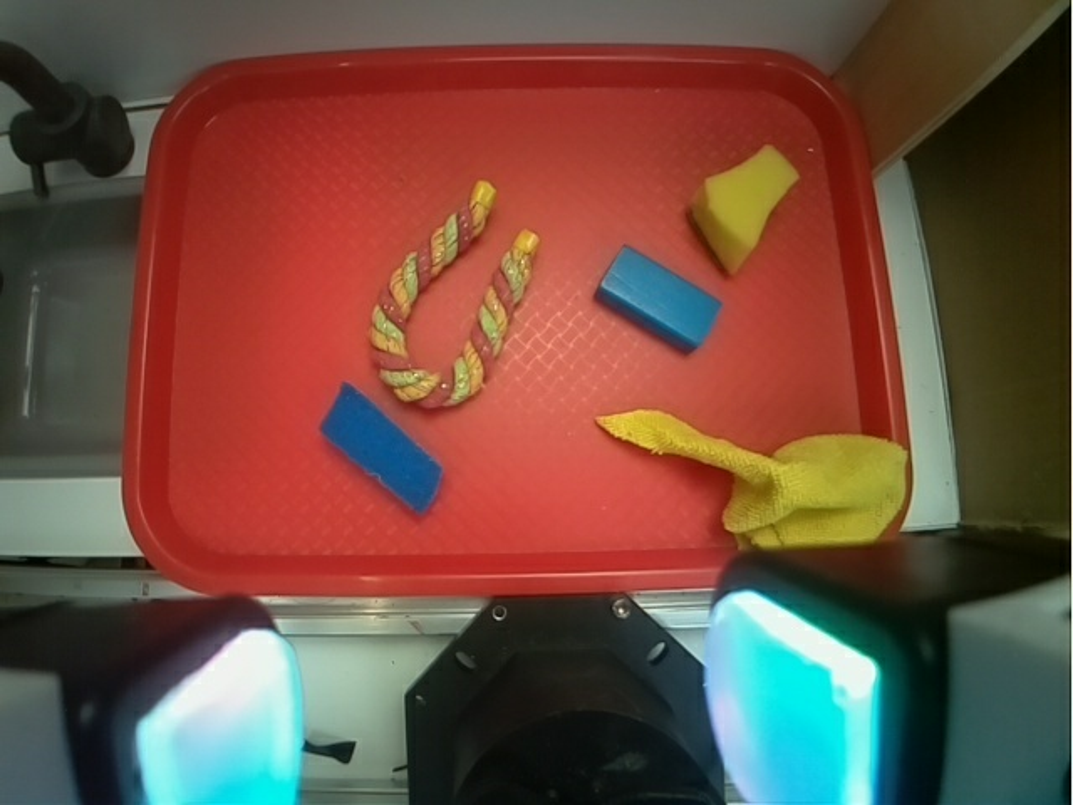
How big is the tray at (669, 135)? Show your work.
Actual size ≈ 39.3 cm
Opposite edges: (134, 329), (892, 313)
Size in the image = sqrt((892 - 134)^2 + (329 - 313)^2) = 758 px
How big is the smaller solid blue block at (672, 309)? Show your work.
Actual size ≈ 6.0 cm
Opposite edges: (607, 270), (709, 331)
Size in the image = sqrt((709 - 607)^2 + (331 - 270)^2) = 119 px
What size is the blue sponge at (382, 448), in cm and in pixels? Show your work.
Actual size ≈ 6.6 cm
Opposite edges: (332, 407), (437, 494)
Size in the image = sqrt((437 - 332)^2 + (494 - 407)^2) = 136 px
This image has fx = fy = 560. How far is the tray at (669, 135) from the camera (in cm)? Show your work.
Depth = focal length * actual size / size in the image = 560 * 39.3 / 758 = 29.0 cm
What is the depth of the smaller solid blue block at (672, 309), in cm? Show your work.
Depth = focal length * actual size / size in the image = 560 * 6.0 / 119 = 28.2 cm
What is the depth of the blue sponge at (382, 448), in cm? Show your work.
Depth = focal length * actual size / size in the image = 560 * 6.6 / 136 = 27.2 cm
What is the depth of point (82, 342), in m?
0.287
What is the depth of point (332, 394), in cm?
28.3
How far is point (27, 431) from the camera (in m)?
0.281
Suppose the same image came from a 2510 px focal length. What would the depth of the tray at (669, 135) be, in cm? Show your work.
Depth = focal length * actual size / size in the image = 2510 * 39.3 / 758 = 130.1 cm
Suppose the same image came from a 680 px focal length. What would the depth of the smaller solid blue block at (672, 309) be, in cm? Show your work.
Depth = focal length * actual size / size in the image = 680 * 6.0 / 119 = 34.3 cm
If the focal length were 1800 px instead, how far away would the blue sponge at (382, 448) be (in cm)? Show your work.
Depth = focal length * actual size / size in the image = 1800 * 6.6 / 136 = 87.4 cm
